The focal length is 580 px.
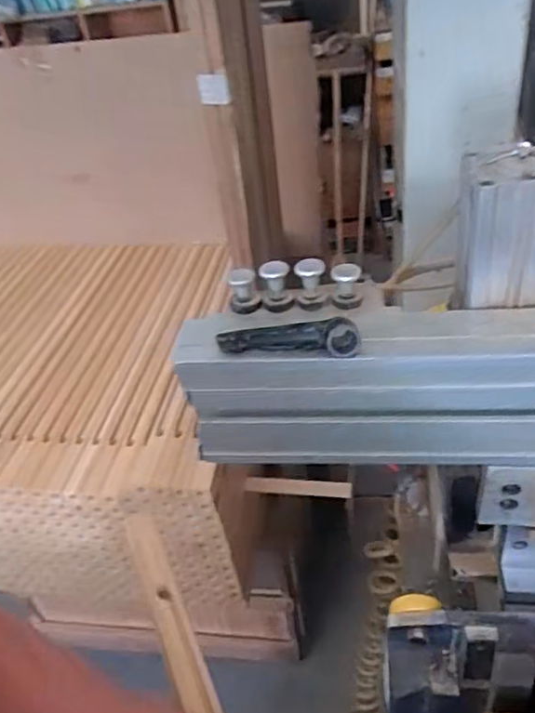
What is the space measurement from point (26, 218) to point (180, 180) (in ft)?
1.55

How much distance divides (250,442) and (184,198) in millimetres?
990

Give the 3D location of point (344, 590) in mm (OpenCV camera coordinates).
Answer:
(204, 609, 1534)

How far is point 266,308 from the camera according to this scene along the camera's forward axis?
421mm

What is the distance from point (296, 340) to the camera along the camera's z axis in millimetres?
379

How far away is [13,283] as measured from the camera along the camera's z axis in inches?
51.65

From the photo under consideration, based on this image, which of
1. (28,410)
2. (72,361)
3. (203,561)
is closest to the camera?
(203,561)

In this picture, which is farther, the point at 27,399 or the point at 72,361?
the point at 72,361

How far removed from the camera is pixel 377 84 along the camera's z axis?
2.57 m

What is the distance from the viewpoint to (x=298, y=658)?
141.9 centimetres

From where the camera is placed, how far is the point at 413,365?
0.37 metres

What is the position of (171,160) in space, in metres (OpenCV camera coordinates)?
(-0.200, -0.415, 1.230)

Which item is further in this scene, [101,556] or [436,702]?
[101,556]

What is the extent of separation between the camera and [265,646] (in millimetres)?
1424

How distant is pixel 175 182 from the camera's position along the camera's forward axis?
1.28 m

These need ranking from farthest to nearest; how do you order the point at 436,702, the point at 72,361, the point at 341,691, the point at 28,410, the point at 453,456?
1. the point at 341,691
2. the point at 72,361
3. the point at 28,410
4. the point at 436,702
5. the point at 453,456

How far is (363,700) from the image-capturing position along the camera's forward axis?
1263 mm

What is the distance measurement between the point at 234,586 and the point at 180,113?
832mm

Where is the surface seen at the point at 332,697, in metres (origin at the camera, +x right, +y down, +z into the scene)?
(0.145, 0.749, 1.302)

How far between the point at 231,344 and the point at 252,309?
0.05 meters

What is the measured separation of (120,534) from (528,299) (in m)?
0.64

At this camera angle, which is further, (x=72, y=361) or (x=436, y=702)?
(x=72, y=361)

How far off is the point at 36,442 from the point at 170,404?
195mm
